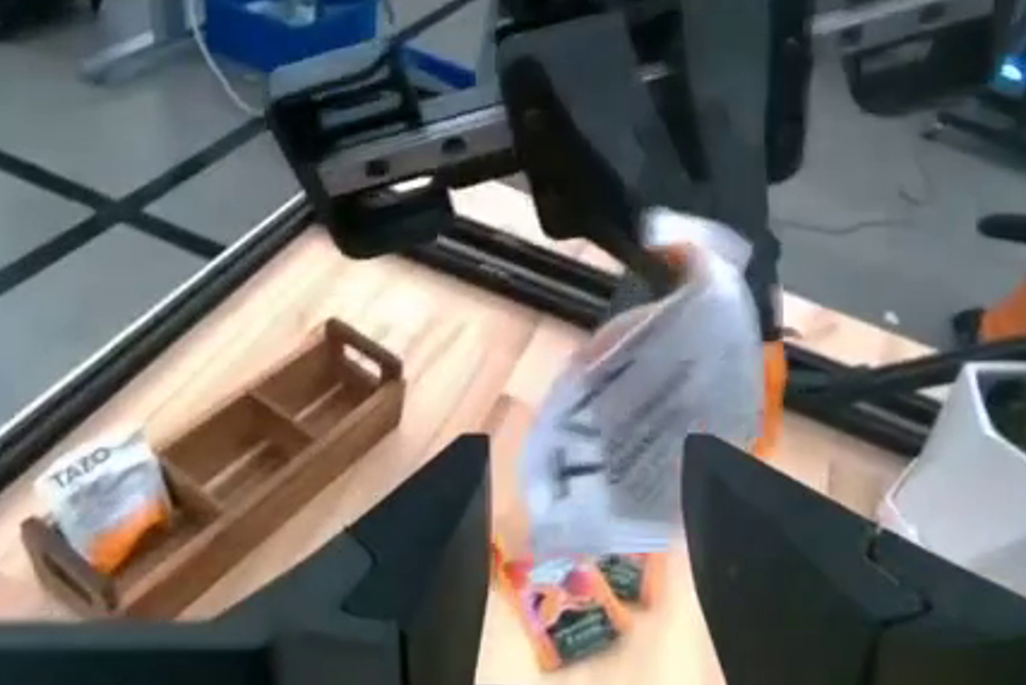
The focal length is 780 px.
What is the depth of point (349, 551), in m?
0.071
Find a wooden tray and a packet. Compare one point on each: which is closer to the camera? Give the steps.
Wooden tray: pixel (291, 429), depth ≈ 52.5 cm
Packet: pixel (99, 489), depth ≈ 44.0 cm
Compare the depths: 44.0 < 52.5
Closer to the camera: packet
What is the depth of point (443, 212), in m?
0.220
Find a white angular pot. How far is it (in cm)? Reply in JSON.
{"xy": [981, 503], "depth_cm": 53.1}
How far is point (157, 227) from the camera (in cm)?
207.4
